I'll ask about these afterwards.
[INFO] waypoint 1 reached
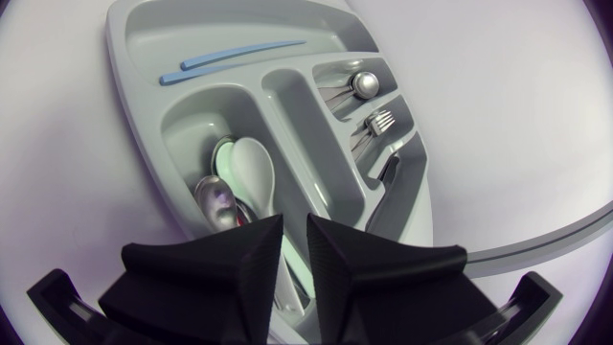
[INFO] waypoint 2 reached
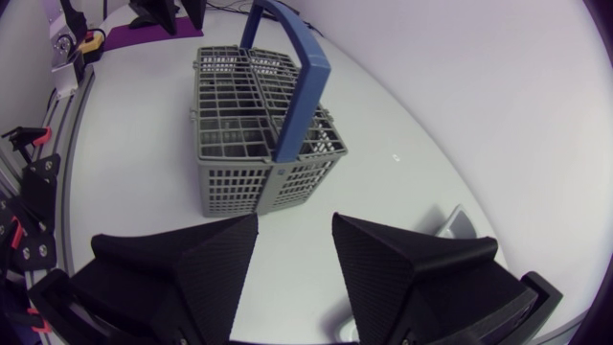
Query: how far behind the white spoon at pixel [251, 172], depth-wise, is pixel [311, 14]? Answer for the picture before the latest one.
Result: 3.9 inches
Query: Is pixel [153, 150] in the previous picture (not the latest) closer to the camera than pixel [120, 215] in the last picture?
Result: yes
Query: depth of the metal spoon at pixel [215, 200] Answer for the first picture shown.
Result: 4.6 inches
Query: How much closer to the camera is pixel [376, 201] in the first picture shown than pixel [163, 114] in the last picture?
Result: 5.7 inches
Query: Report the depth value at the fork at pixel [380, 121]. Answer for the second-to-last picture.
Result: 12.5 inches
